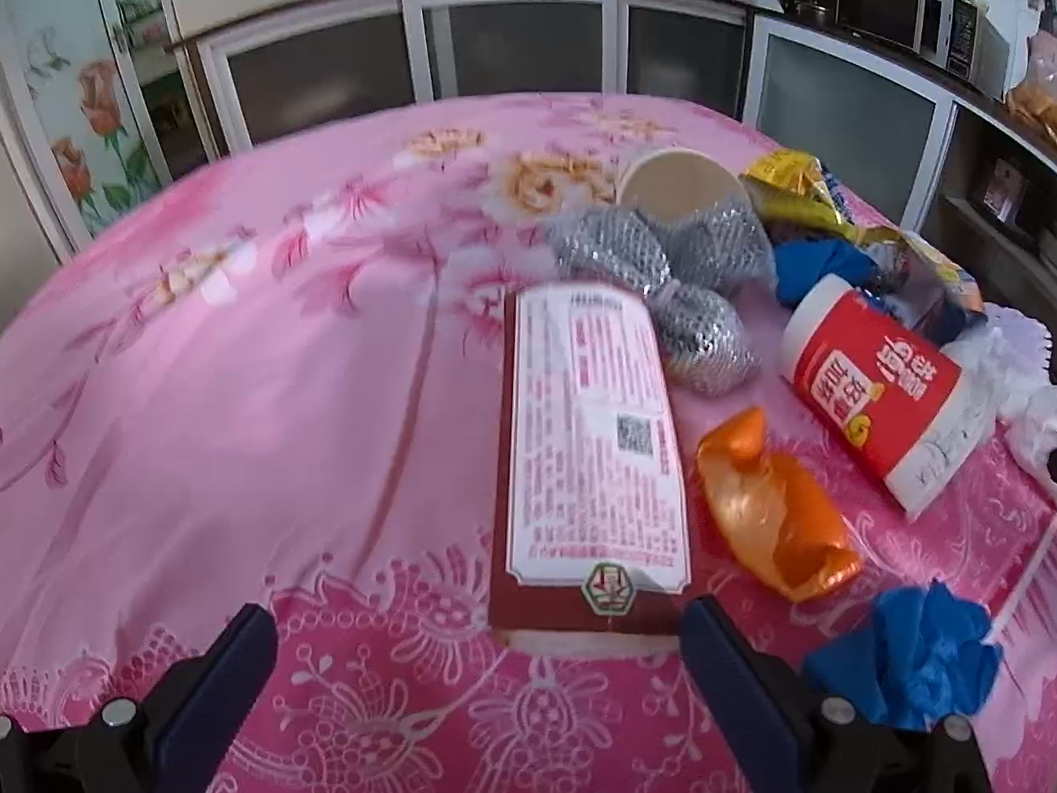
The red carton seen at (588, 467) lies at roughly 12.8 centimetres from the camera.
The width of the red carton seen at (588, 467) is 5.2 centimetres.
